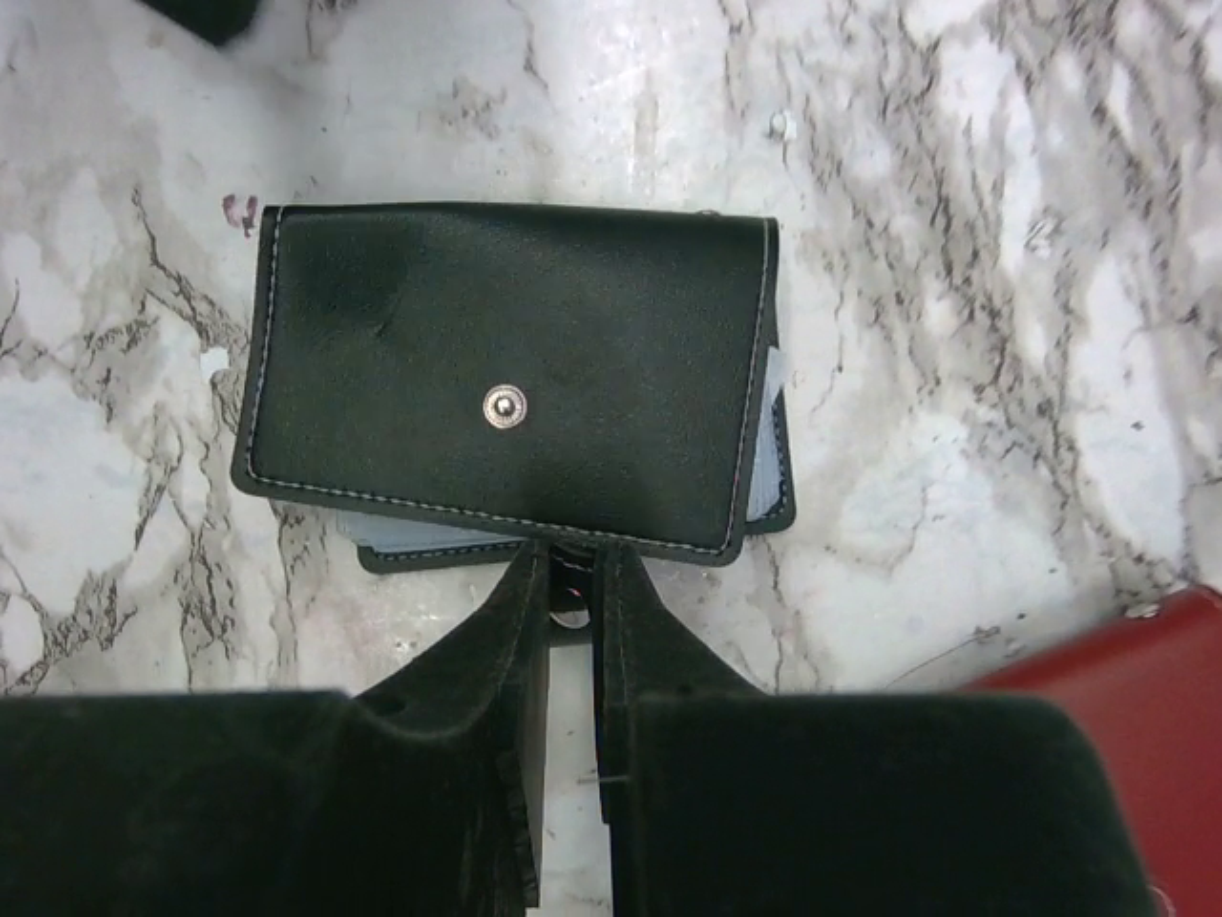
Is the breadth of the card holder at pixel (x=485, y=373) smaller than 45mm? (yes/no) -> no
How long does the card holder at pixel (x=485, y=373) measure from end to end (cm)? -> 11.5cm
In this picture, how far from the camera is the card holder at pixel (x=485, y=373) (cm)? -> 15.1cm
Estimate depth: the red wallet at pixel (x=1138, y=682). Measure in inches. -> 6.5in
